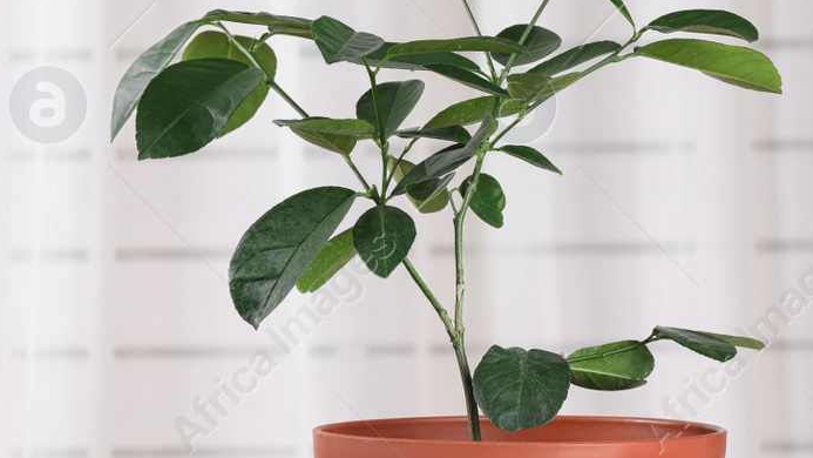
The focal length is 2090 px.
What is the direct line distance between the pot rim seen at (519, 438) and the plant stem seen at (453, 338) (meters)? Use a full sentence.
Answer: The straight-line distance between the pot rim seen at (519, 438) and the plant stem seen at (453, 338) is 0.115 meters.
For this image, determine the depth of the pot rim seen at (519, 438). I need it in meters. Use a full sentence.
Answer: The z-distance from the camera to the pot rim seen at (519, 438) is 1.007 meters.
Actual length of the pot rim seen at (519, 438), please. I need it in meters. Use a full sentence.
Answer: Measured end to end, the pot rim seen at (519, 438) is approximately 0.194 meters.
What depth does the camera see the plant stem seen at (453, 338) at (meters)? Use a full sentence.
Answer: The scene depth at the plant stem seen at (453, 338) is 0.910 meters.
